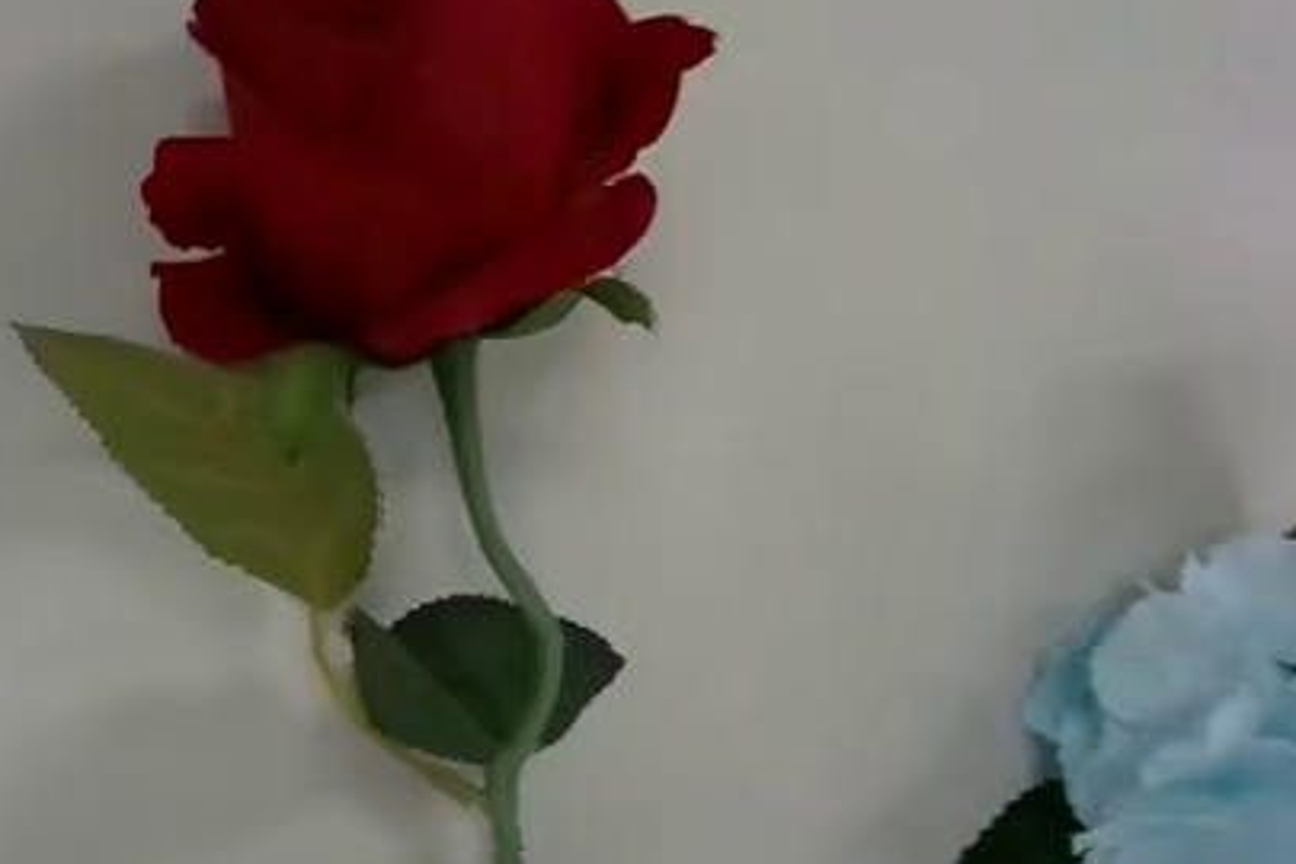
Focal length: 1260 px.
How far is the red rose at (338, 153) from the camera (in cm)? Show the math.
Physical size: about 7.6 cm
Endpoints: (145, 181), (674, 105)
Size in the image = sqrt((674 - 145)^2 + (181 - 105)^2) = 534 px
Distance = focal length * physical size / size in the image = 1260 * 7.6 / 534 = 17.9 cm
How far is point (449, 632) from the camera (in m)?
0.23
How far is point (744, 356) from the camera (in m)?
0.28
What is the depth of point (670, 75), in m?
0.18
